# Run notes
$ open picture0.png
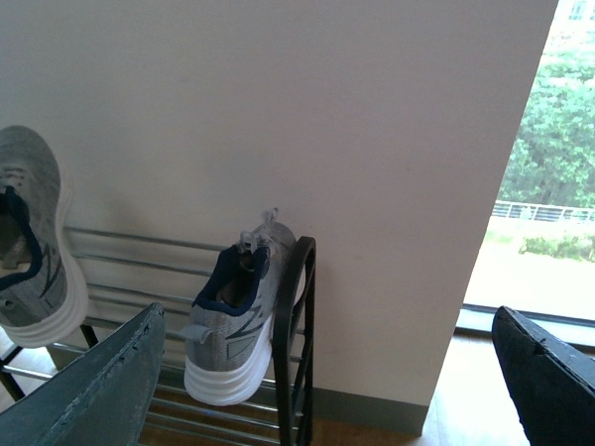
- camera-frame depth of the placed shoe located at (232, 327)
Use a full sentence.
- The camera sees the placed shoe located at (232, 327) at a depth of 0.381 m.
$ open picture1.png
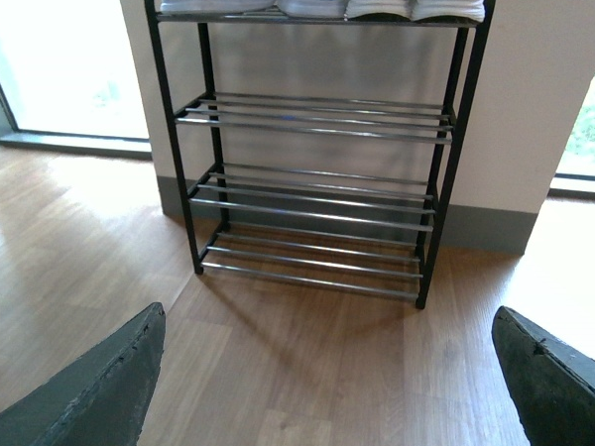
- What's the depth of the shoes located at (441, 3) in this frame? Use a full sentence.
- The shoes located at (441, 3) lie at roughly 0.477 m from the camera.
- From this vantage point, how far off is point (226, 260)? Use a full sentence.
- The depth at point (226, 260) is 0.929 m.
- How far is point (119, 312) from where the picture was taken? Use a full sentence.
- The depth at point (119, 312) is 0.789 m.
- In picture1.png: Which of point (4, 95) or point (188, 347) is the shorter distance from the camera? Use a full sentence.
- In the comparison between point (4, 95) and point (188, 347), the closer to the camera is point (188, 347).
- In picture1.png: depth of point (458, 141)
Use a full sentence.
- Seen from the camera, point (458, 141) lies at a depth of 0.598 m.
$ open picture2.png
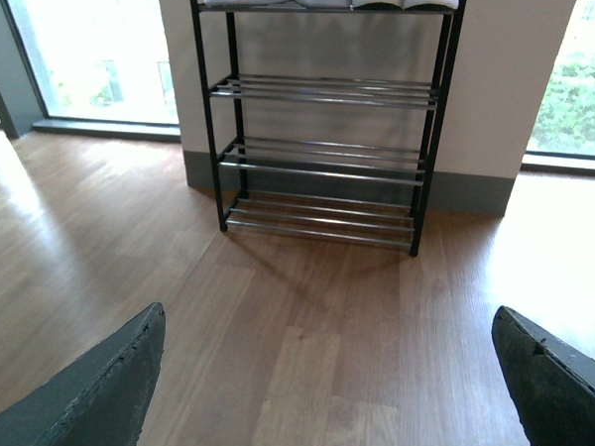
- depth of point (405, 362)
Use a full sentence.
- The depth of point (405, 362) is 0.687 m.
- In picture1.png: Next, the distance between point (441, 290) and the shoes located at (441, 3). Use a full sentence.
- Point (441, 290) and the shoes located at (441, 3) sit about 0.564 m from each other.
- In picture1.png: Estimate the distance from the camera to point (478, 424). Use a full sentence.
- Relative to the camera, point (478, 424) sits at a depth of 0.594 m.
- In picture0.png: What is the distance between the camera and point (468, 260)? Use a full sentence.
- The depth at point (468, 260) is 0.594 m.
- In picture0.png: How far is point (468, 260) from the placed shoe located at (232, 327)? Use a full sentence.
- Measured in 3D, the distance from point (468, 260) to the placed shoe located at (232, 327) is 0.388 m.
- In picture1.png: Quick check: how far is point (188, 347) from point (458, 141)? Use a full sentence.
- The Euclidean distance from point (188, 347) to point (458, 141) measures 0.578 m.
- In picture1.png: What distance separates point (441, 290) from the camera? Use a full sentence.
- The estimated depth of point (441, 290) from the camera is 0.840 m.
